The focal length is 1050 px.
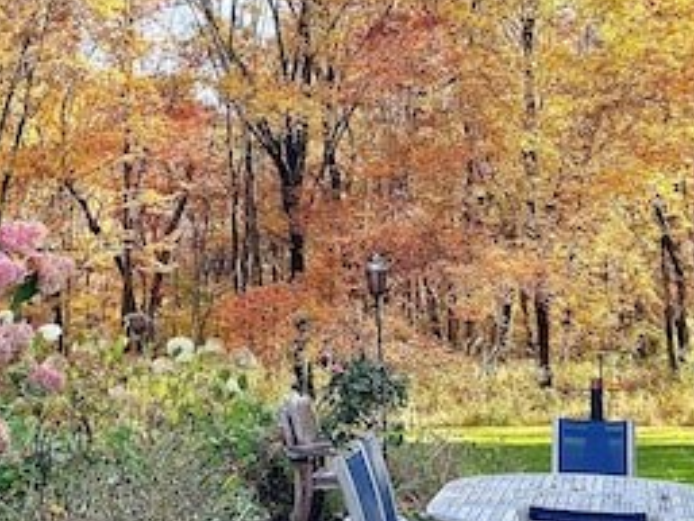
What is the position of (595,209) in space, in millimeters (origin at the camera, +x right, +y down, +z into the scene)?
(2810, -618, 12542)

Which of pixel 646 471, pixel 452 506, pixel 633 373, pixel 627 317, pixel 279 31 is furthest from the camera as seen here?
pixel 627 317

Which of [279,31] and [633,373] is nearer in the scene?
[279,31]

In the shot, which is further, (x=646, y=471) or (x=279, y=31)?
(x=279, y=31)

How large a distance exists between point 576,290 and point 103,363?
26.7 feet

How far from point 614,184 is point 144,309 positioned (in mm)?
9484

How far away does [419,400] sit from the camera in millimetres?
11586

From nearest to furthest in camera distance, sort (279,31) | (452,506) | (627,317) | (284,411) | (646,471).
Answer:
(452,506)
(284,411)
(646,471)
(279,31)
(627,317)

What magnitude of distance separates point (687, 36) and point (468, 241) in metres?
3.29

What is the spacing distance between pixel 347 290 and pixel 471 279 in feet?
5.24

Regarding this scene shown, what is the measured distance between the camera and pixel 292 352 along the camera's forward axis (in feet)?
32.3

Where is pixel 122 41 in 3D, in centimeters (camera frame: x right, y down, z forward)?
(-267, -261, 1212)

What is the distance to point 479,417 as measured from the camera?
12.1 m

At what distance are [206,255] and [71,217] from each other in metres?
5.32

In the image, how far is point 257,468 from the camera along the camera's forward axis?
6.59m

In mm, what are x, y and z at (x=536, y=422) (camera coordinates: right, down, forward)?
(2019, 1747, 12065)

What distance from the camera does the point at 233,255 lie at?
18254 millimetres

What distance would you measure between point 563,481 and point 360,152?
6.21m

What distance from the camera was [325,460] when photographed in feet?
21.7

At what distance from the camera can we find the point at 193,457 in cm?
539

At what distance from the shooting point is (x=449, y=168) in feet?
35.0

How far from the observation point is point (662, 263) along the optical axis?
1870 centimetres
